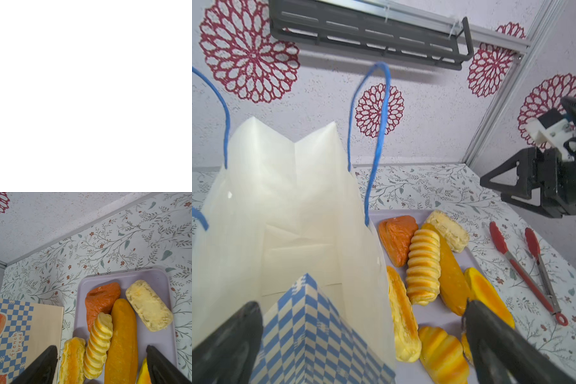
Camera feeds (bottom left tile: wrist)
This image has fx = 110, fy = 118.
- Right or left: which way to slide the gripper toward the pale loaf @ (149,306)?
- Right.
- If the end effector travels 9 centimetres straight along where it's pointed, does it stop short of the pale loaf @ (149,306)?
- Yes.
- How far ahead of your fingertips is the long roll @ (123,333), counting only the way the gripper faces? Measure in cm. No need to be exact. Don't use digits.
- Eleven centimetres.
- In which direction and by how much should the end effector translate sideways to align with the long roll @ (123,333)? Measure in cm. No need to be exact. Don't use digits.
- Right five centimetres.
